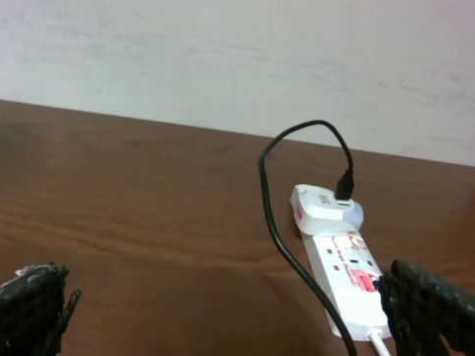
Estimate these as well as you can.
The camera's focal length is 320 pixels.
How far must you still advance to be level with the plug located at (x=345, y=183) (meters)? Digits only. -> 0.238
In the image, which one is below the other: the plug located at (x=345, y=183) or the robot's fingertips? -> the robot's fingertips
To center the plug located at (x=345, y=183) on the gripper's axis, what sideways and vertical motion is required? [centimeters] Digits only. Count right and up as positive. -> (13.7, -7.8)
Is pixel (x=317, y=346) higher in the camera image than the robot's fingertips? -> no
